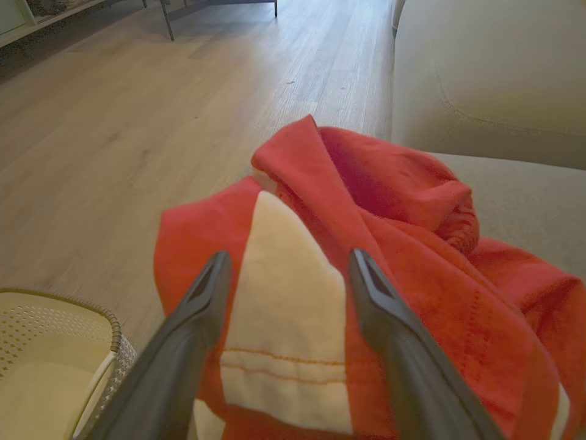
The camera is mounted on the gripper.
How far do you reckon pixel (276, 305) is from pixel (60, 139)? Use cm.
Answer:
132.2
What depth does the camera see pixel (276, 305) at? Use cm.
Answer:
9.7
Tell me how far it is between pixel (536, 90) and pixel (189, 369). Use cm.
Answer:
64.2
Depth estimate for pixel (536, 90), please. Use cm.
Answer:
48.4
